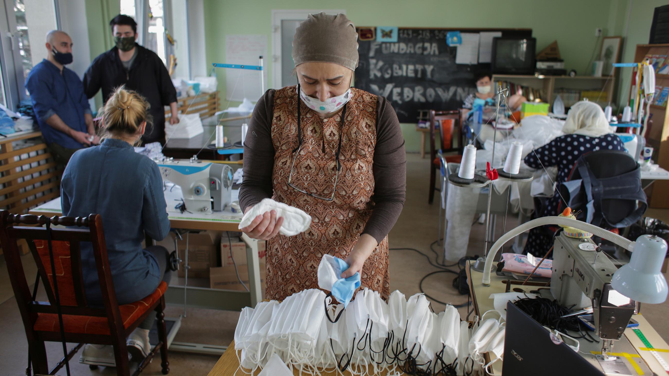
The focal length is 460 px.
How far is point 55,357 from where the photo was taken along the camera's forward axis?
7.14ft

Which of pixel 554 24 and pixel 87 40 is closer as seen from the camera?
pixel 87 40

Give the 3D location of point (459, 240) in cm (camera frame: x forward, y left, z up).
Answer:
(313, -86, -36)

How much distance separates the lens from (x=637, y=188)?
241 cm

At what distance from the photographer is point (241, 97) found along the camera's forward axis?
22.6ft

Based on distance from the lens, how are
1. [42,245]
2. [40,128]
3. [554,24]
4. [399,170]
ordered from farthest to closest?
1. [554,24]
2. [40,128]
3. [42,245]
4. [399,170]

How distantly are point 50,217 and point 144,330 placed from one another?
0.76 m

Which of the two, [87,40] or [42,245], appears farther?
[87,40]

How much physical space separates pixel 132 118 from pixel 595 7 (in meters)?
6.48

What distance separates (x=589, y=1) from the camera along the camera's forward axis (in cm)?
613

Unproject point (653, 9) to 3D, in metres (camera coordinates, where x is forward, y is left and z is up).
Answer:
(5.00, -3.51, 1.96)

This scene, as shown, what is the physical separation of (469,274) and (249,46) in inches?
235

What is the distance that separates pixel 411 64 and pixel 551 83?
188cm

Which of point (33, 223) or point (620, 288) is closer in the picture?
point (620, 288)

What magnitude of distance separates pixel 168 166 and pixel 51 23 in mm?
2539

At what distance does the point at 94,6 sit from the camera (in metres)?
4.06

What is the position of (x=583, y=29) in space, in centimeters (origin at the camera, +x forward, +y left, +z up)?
(621, -339, 217)

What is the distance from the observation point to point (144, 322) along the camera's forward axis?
2070 millimetres

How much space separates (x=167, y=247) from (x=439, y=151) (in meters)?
2.31

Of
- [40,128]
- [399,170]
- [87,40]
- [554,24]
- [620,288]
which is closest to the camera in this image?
[620,288]

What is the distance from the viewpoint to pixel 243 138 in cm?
315

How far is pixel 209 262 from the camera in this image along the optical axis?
2941 mm

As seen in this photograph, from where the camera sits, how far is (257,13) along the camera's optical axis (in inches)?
264
